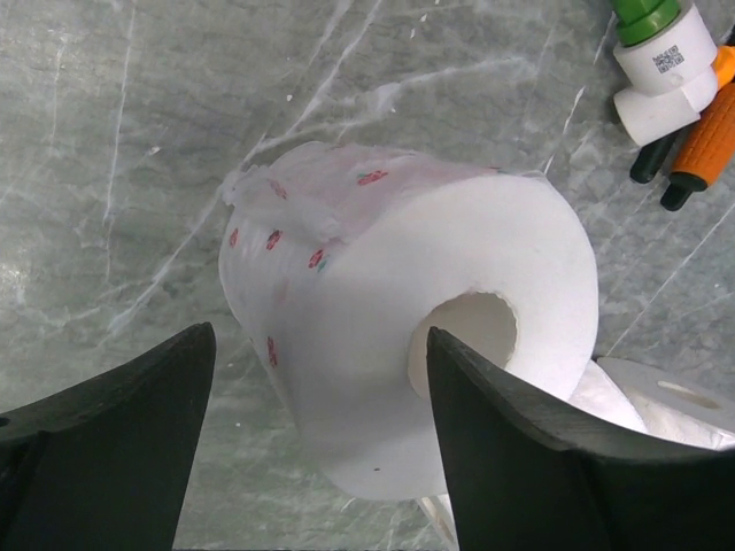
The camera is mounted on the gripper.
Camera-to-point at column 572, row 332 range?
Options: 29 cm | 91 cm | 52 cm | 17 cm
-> 17 cm
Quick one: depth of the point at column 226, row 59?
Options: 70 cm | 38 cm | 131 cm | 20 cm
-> 20 cm
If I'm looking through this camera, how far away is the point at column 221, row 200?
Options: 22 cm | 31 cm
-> 22 cm
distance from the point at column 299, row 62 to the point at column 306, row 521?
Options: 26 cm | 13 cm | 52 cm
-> 26 cm
